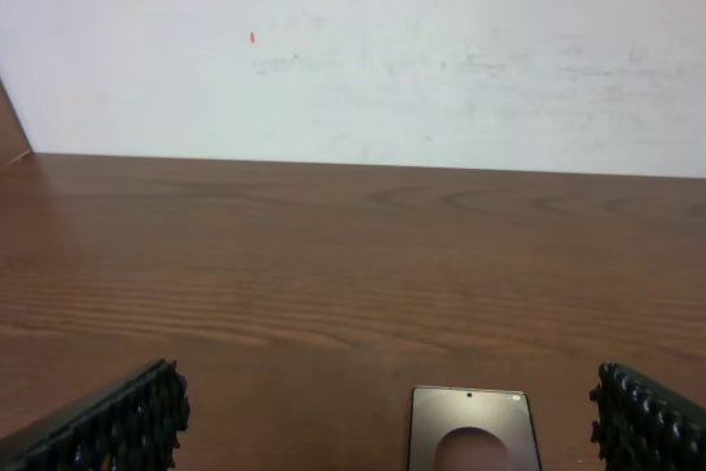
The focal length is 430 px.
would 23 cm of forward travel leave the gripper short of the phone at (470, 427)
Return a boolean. False
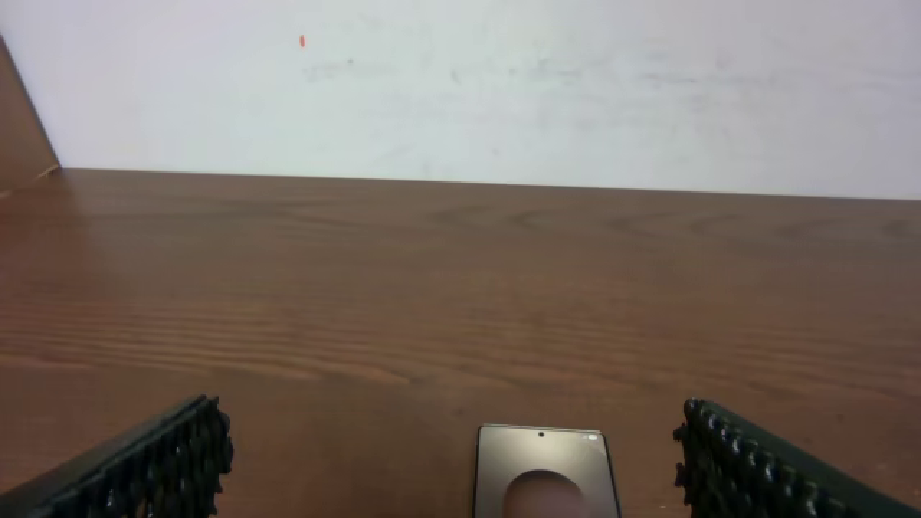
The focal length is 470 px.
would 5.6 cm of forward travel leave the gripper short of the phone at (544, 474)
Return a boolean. True
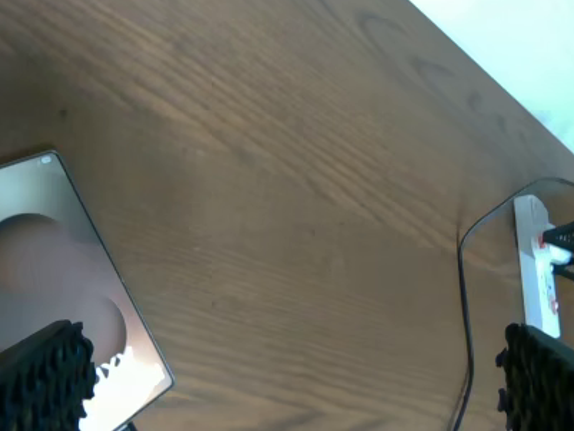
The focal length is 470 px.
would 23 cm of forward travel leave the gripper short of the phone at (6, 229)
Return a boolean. False
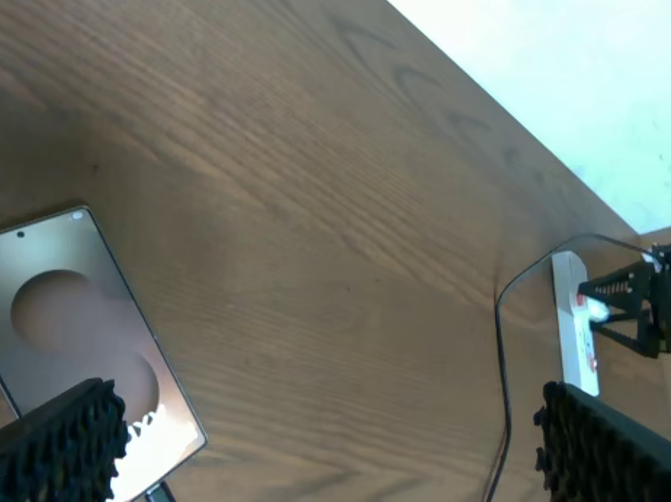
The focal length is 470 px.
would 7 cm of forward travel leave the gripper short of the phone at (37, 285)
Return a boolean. True
